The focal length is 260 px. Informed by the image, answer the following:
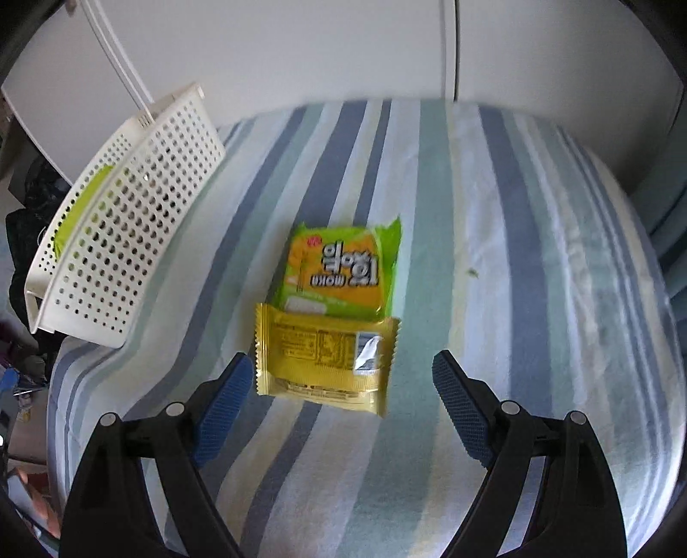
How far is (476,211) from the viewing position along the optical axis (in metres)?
0.180

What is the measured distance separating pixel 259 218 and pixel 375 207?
0.321 feet

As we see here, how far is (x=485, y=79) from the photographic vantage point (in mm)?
198

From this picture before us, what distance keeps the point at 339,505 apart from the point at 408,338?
0.360 feet

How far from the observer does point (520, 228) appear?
16.7 centimetres

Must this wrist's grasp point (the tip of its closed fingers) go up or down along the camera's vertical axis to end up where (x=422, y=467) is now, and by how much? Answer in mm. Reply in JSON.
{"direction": "down", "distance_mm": 65}

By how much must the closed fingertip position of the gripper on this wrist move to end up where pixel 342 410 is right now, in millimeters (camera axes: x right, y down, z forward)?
(-1, 36, 11)

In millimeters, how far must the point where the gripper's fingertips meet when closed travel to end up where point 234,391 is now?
60

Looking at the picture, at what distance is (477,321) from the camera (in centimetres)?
14.7

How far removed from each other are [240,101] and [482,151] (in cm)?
29.1

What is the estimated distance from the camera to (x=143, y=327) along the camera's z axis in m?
0.190

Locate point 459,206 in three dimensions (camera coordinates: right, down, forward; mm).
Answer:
(90, -60, 184)

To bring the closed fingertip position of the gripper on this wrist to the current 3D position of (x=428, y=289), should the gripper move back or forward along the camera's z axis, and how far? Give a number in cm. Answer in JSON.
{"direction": "forward", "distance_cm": 3.3}

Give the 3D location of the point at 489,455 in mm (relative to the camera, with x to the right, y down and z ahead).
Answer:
(42, 49, 56)

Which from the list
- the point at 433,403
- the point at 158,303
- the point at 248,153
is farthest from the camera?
the point at 248,153

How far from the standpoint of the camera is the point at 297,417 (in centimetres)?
14.1

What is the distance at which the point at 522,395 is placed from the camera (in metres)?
0.121

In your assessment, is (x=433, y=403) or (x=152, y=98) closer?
(x=433, y=403)

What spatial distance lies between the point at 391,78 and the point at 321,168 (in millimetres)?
144

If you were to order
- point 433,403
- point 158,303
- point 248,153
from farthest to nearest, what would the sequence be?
1. point 248,153
2. point 158,303
3. point 433,403

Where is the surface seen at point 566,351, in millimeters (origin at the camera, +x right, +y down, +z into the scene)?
(146, 44, 123)

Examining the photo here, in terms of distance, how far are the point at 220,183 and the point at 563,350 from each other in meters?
0.340

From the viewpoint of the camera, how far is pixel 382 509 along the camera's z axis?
0.353 ft

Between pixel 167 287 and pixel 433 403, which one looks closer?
pixel 433 403

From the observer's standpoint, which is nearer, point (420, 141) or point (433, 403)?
point (433, 403)

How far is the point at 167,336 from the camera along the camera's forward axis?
0.598ft

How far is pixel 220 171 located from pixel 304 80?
14.4 cm
